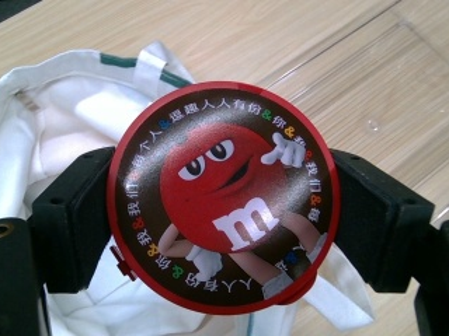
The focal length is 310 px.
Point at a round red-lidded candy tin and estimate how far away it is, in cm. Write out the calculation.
Pixel: (223, 200)
Edge pixels: (107, 197), (338, 197)
Size in pixels = 338 - 107 = 231 px
Real size ≈ 6.2 cm
Distance from the camera = focal length × real size / size in pixels = 310 × 6.2 / 231 = 8.3 cm
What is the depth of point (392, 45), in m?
0.351
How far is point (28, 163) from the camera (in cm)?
27.4
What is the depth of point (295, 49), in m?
0.350
